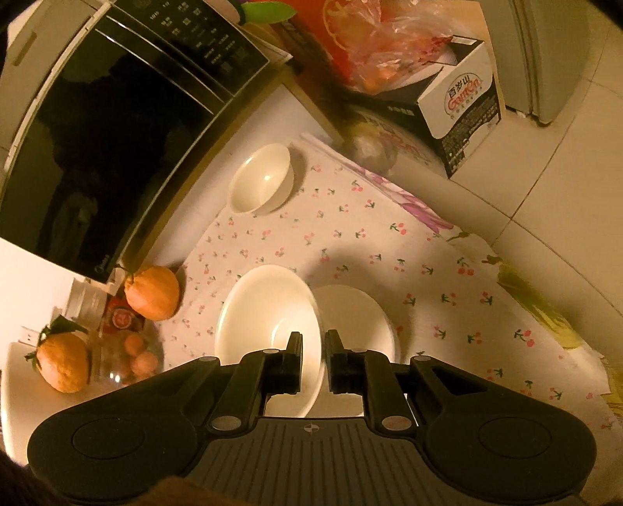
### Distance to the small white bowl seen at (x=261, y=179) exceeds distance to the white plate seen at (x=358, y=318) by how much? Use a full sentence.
Taking the white plate seen at (x=358, y=318) as the reference, the small white bowl seen at (x=261, y=179) is farther away by 7.9in.

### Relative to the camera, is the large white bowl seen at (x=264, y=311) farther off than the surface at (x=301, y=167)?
no

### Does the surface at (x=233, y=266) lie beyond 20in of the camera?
no

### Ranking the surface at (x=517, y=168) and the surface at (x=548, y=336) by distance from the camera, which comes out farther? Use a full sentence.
Looking at the surface at (x=517, y=168) and the surface at (x=548, y=336), the one further back is the surface at (x=517, y=168).

